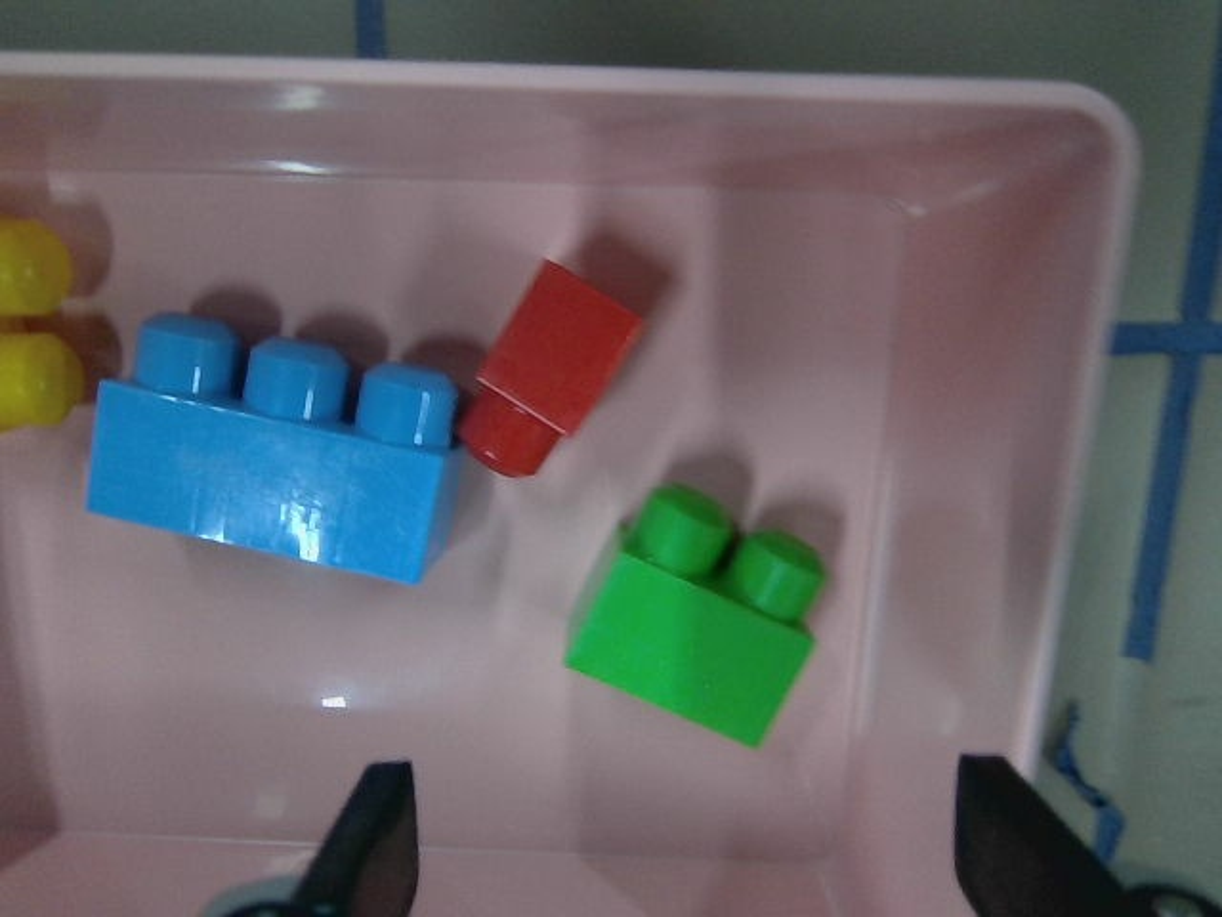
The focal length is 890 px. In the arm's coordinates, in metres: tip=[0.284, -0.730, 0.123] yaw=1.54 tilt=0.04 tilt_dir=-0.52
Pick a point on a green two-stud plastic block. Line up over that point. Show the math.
Green two-stud plastic block: at (690, 616)
Spot straight below the gripper: (665, 626)
Offset right in the picture ≈ 0.006 m
Offset up in the picture ≈ 0.003 m
Picture right, in the arm's axes = (cos(yaw), sin(yaw)) = (cos(1.54), sin(1.54)) = (0.031, 1.000)
Picture up, in the arm's axes = (-sin(yaw), cos(yaw)) = (-1.000, 0.031)
Move = offset right × picture right + offset up × picture up = 0.006 × (0.031, 1.000) + 0.003 × (-1.000, 0.031) = (-0.003, 0.006) m
Goal = tip + move = (0.284, -0.730) + (-0.003, 0.006) = (0.281, -0.724) m
Distance to move = √((-0.003)² + 0.006²) = 0.007 m
Already lined up (within 0.02 m)? 0.007 < 0.02, so yes
